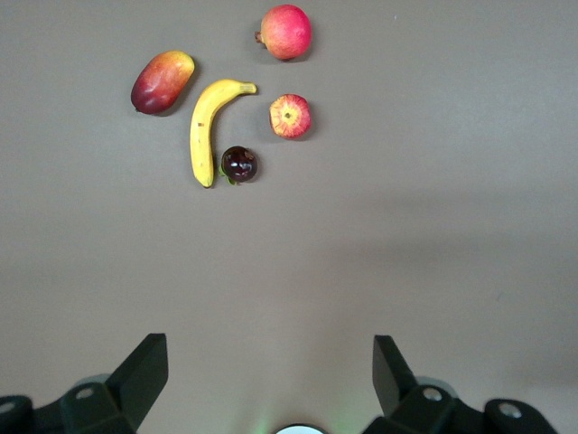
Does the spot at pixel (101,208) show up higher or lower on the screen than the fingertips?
Higher.

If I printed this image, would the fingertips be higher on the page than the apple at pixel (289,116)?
No.

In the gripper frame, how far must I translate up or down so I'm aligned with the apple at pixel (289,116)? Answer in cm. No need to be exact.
19 cm up.

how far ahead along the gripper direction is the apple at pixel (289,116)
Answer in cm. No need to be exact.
40 cm forward.

